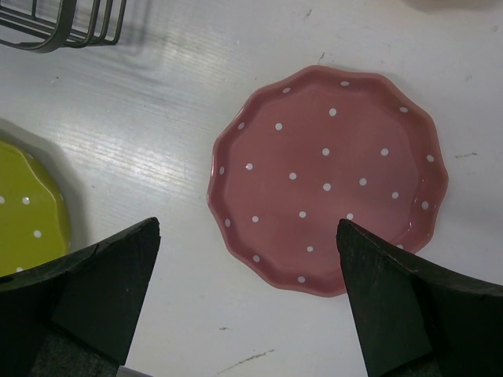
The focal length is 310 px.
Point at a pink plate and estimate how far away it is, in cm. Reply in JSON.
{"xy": [327, 145], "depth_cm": 26.4}
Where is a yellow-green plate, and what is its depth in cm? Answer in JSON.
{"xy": [34, 216], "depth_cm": 29.9}
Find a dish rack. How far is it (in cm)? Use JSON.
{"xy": [61, 23], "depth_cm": 16.5}
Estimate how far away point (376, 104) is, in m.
0.250
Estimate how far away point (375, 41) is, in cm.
25.0
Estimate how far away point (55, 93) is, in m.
0.278
